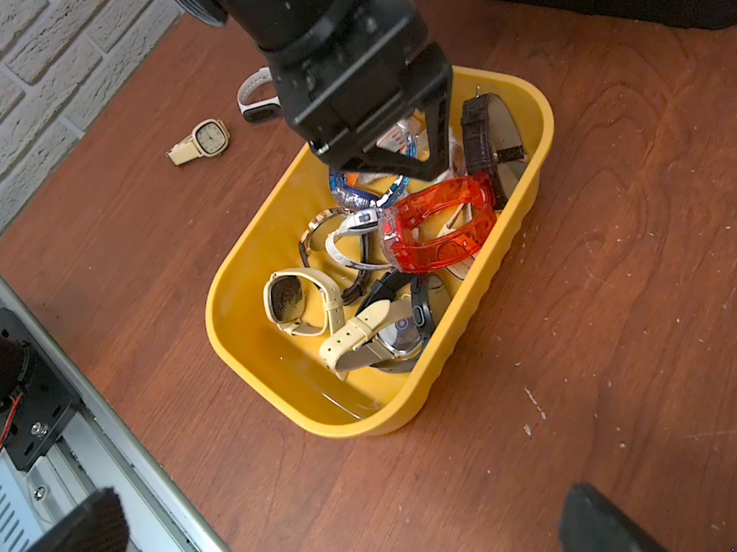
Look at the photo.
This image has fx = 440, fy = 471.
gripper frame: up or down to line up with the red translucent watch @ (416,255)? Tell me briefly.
The gripper should go down.
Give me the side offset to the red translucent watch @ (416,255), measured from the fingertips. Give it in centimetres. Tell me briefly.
It's 4.0 cm right.
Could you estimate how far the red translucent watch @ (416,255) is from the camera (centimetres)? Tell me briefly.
Estimated at 27.5 cm.
